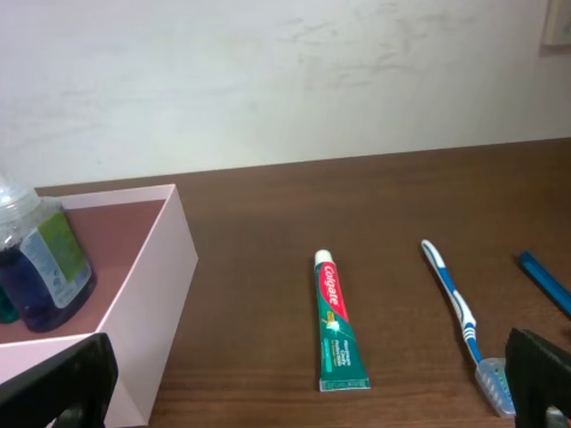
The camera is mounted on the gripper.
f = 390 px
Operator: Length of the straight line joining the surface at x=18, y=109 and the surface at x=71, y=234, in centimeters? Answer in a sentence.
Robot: distance from the surface at x=18, y=109 to the surface at x=71, y=234 is roughly 36.3 cm
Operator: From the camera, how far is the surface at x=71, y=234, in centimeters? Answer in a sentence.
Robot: From the look of it, the surface at x=71, y=234 is 37.3 cm from the camera.
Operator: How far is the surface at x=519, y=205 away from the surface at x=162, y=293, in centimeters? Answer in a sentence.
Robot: The distance separating the surface at x=519, y=205 and the surface at x=162, y=293 is roughly 40.2 cm.
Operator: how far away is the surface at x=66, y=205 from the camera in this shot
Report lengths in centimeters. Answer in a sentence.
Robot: Measured from the camera, the surface at x=66, y=205 is 38.5 cm away.
